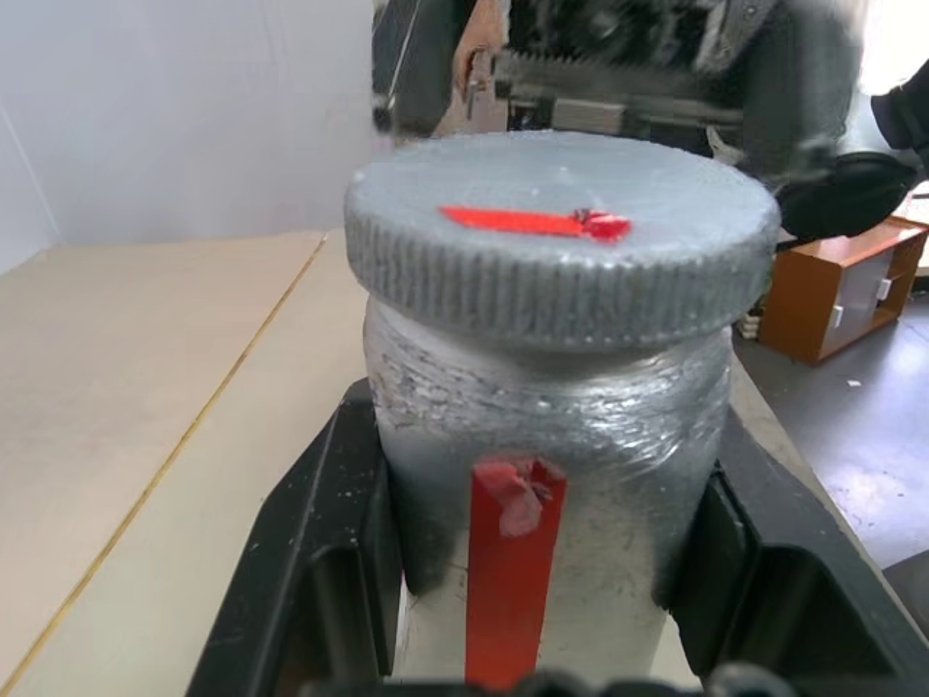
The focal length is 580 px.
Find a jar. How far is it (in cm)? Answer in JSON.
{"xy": [549, 369], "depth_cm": 5.4}
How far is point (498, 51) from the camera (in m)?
0.14
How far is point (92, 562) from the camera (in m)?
0.29
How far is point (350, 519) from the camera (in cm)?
6.1
